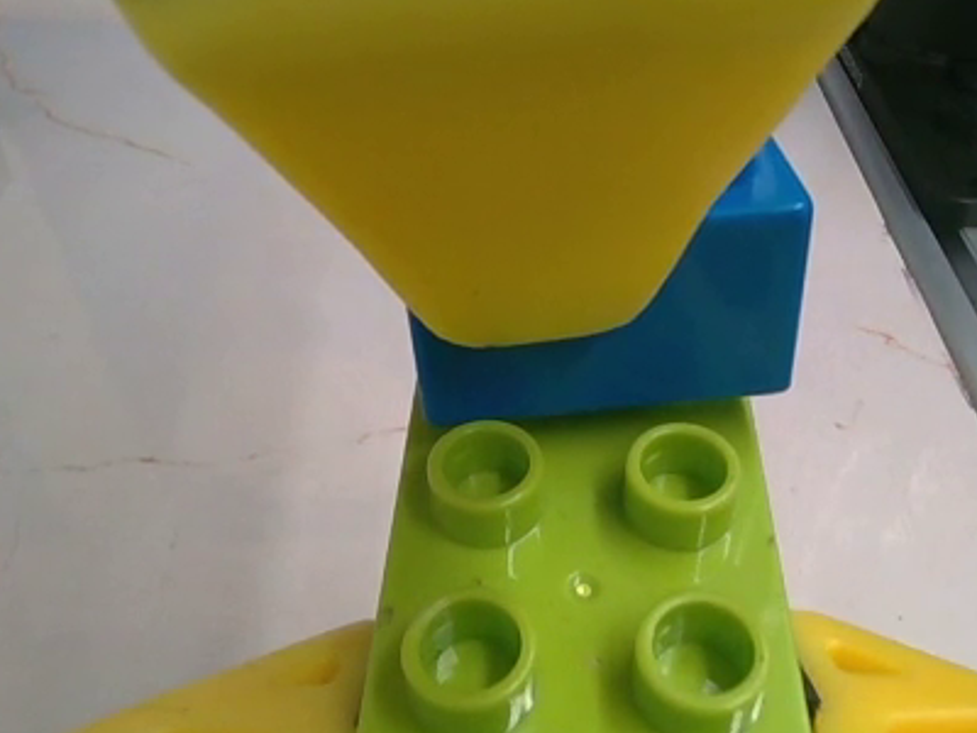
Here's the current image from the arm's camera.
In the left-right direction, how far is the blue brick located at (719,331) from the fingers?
My estimate is 1.1 cm to the right.

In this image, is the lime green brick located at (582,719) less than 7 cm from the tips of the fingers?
yes

